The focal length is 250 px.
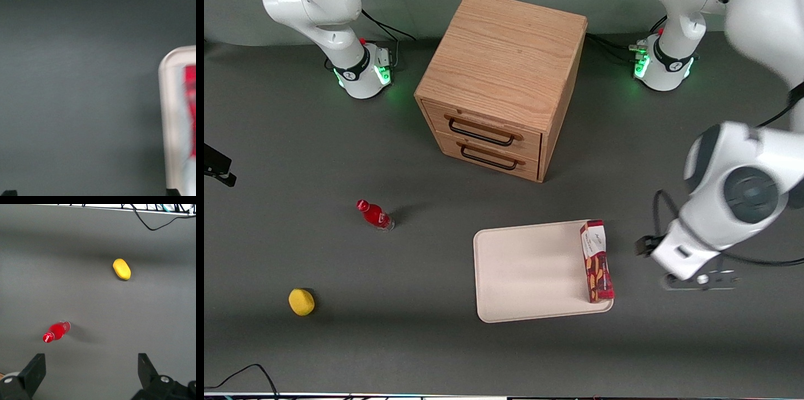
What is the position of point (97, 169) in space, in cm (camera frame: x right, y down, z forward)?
(0.0, 12.9, 45.2)

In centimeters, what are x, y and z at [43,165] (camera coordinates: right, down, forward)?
(-10.2, 12.6, 46.5)

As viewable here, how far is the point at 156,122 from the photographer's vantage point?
0.430m

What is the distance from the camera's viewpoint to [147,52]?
420 mm

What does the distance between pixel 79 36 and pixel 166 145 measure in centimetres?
23.9

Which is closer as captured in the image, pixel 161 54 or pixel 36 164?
pixel 161 54

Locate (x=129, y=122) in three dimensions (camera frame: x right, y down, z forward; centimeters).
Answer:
(5.5, 4.4, 43.6)

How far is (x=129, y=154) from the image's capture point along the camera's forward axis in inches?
17.39

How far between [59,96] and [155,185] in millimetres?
235

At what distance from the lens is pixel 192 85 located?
31.0cm

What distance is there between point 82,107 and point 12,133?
142 mm

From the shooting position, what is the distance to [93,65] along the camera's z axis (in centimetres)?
43.4

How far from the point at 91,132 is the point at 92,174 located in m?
0.079

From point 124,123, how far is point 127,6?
0.639 feet

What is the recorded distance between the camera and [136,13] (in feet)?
1.364

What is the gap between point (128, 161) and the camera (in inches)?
17.46

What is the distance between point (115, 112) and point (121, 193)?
150 millimetres

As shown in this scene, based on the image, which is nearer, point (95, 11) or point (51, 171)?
point (95, 11)

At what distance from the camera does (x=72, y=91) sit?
44.3 centimetres

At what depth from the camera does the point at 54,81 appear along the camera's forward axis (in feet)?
1.462
